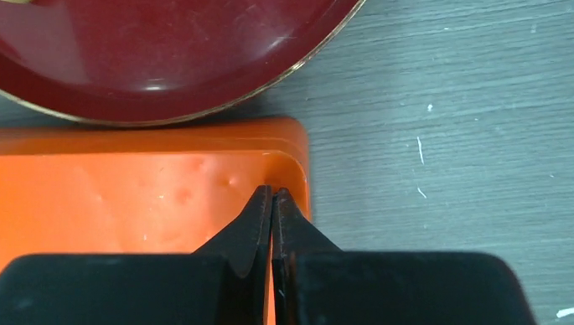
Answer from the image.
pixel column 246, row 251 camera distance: 8.2 cm
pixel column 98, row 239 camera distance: 16.4 cm
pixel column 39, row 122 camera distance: 21.9 cm
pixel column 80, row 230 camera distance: 16.3 cm
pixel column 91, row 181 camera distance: 15.6 cm
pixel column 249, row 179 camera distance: 14.9 cm
